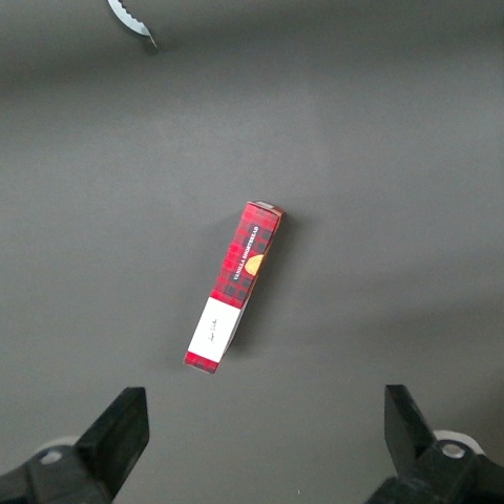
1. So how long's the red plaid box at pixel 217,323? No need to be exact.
It's 22 centimeters long.
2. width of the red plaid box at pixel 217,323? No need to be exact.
The red plaid box at pixel 217,323: about 4 centimeters.
